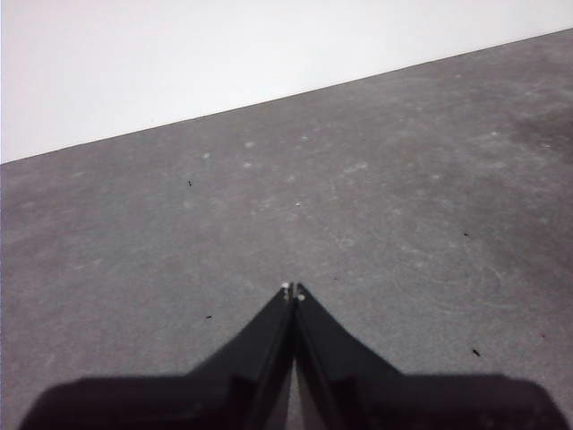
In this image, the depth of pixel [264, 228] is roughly 40.2 cm.
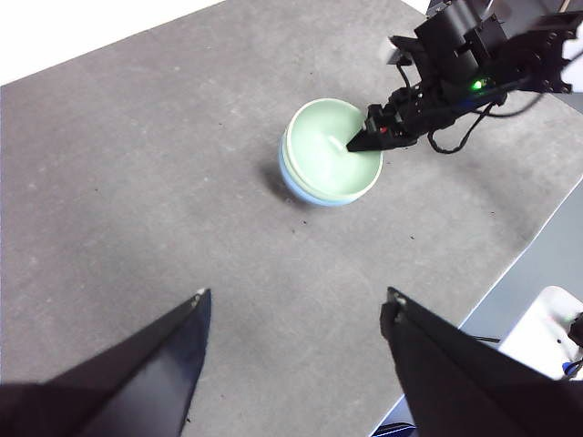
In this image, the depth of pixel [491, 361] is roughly 8.5 cm.
